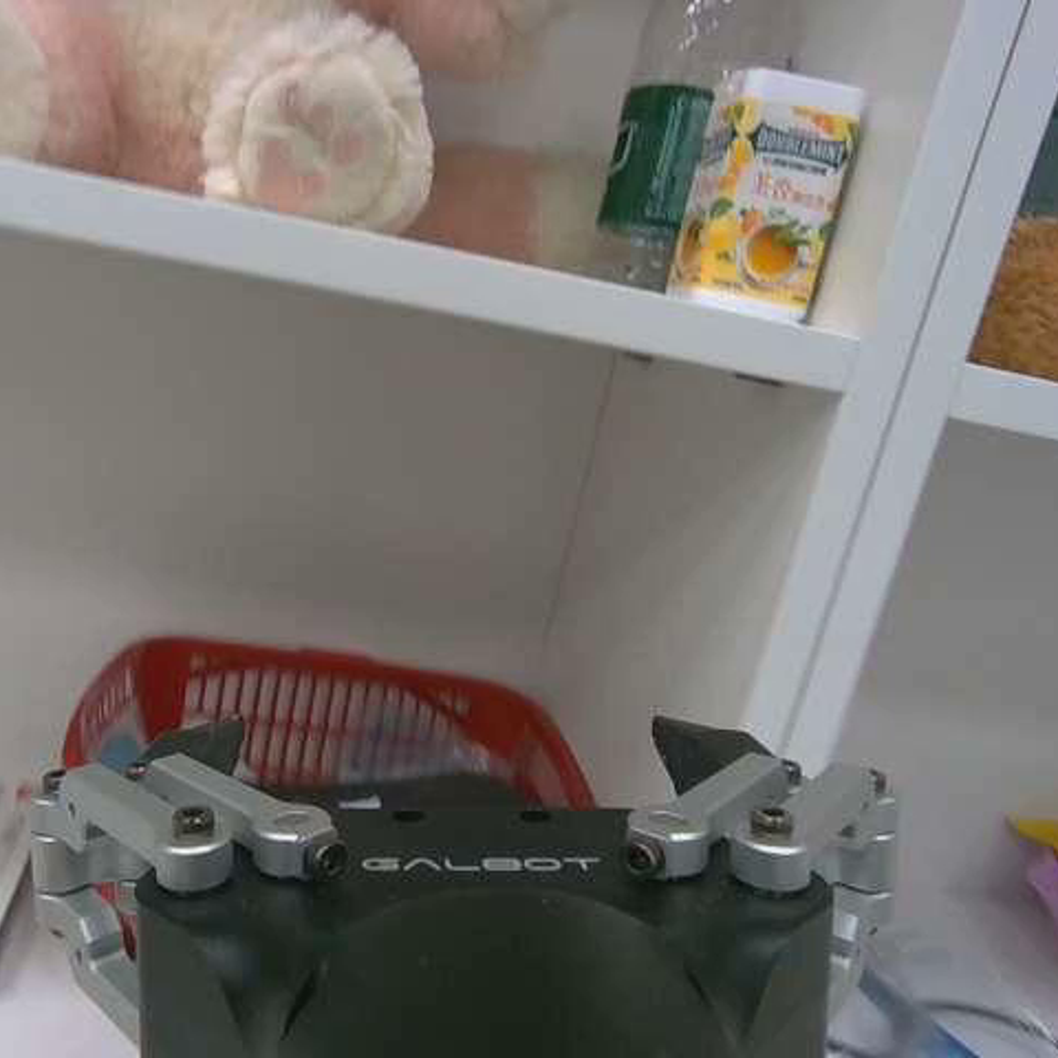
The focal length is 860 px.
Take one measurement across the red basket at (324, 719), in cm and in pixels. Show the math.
Actual span ≈ 25.3 cm
Endpoints: (82, 698), (561, 740)
Apparent span = √((561 − 82)² + (740 − 698)²) = 481 px
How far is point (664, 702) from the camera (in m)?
0.37
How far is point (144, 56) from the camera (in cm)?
31.6
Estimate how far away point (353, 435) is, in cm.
50.1
